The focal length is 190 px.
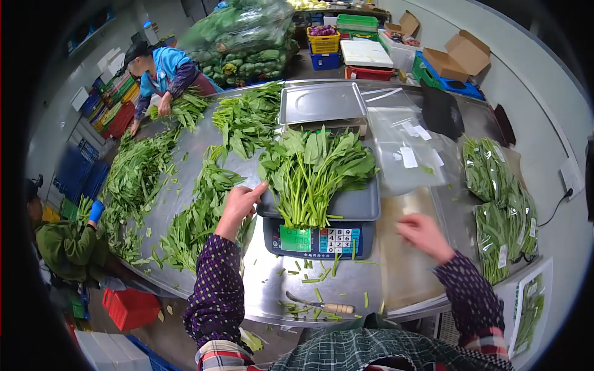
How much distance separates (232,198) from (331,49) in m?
2.80

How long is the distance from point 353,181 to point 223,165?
566 millimetres

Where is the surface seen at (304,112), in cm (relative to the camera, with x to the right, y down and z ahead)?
(-3.1, -26.7, 72.0)

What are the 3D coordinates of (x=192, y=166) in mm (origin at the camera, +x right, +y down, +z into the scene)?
(-582, -64, 790)

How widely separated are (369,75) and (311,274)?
175.2 centimetres

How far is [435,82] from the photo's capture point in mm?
1070

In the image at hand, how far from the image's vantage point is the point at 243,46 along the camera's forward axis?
5.411ft

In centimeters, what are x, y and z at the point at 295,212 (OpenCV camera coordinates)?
(-4.0, 7.8, 44.6)

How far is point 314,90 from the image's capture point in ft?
2.59

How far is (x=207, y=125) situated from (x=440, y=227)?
1266mm

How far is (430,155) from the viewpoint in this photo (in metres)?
0.71

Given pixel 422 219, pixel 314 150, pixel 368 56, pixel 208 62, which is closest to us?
pixel 422 219

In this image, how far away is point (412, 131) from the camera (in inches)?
30.79

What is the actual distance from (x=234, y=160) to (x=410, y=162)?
731 mm

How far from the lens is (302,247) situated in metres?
0.53

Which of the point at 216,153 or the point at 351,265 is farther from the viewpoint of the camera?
the point at 216,153

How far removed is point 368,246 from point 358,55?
1721 mm

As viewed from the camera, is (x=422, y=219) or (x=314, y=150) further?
(x=314, y=150)

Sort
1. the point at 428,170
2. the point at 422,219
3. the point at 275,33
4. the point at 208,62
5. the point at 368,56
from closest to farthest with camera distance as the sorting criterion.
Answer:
the point at 422,219 < the point at 428,170 < the point at 368,56 < the point at 275,33 < the point at 208,62

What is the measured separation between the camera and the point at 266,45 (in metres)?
1.79

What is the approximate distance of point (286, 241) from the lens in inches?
21.11

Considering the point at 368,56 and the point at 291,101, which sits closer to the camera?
the point at 291,101

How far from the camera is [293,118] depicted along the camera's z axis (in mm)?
704
